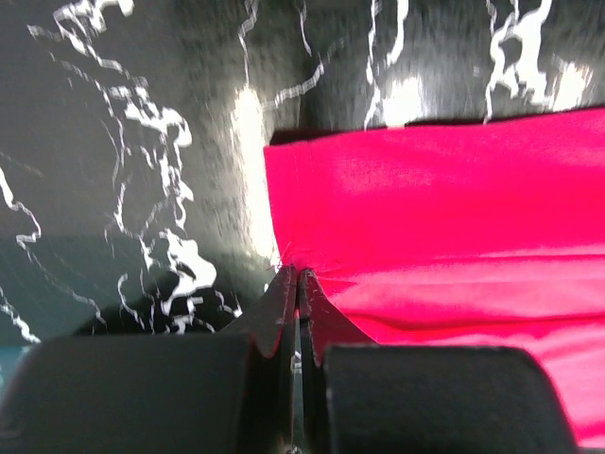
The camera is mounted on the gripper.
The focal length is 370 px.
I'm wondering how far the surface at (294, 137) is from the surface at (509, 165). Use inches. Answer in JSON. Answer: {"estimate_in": 3.9}
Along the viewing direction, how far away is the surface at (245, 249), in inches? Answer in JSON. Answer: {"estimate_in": 7.9}
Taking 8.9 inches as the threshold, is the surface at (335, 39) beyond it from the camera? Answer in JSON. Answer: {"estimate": false}
